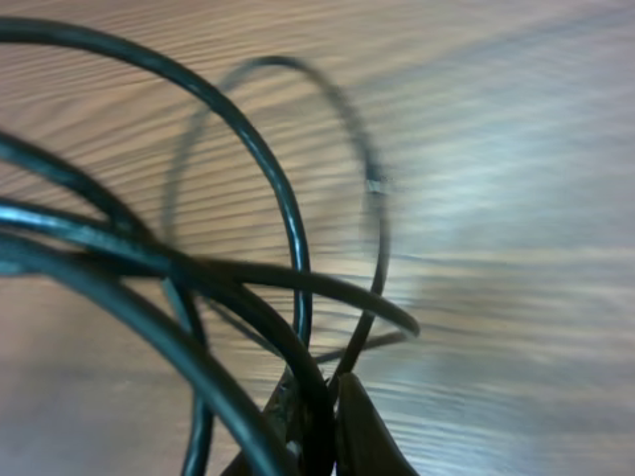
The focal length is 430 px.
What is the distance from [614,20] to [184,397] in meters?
0.32

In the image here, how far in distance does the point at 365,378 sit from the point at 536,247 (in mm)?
114

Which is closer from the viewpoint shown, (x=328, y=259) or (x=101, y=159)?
(x=328, y=259)

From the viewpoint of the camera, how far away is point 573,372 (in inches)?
7.97

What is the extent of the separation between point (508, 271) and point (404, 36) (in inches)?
5.50

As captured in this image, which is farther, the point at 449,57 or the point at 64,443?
the point at 64,443

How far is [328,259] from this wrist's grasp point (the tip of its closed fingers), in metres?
0.15

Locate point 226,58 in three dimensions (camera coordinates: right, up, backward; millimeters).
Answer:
(-57, 114, -274)

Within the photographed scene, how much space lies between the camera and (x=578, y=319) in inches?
7.96

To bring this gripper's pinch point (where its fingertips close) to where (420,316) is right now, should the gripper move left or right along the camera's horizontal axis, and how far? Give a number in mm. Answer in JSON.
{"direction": "right", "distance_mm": 52}

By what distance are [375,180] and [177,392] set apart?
0.18m

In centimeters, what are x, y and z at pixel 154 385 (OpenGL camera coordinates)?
(-10.7, -9.7, -28.6)

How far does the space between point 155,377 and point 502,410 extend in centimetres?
21.3

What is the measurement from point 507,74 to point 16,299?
0.37 meters

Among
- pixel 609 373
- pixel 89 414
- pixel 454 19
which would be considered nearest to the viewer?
pixel 609 373

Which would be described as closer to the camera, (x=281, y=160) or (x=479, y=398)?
(x=479, y=398)

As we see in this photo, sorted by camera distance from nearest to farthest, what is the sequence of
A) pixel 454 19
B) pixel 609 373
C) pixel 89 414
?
pixel 609 373
pixel 454 19
pixel 89 414

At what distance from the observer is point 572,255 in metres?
0.20

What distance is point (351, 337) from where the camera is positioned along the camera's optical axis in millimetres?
239

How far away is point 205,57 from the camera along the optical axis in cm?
27.9

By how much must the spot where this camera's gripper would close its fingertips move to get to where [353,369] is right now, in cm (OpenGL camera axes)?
(1.7, -3.9, -14.5)

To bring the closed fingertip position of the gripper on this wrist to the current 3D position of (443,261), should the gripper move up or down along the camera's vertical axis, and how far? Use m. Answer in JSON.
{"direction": "up", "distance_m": 0.022}

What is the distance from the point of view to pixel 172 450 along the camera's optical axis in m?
0.28

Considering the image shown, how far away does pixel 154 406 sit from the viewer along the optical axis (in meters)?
0.29

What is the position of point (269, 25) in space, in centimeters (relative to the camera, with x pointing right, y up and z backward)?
(-2.9, 13.1, -26.4)

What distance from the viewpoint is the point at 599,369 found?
199 millimetres

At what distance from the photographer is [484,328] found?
0.22m
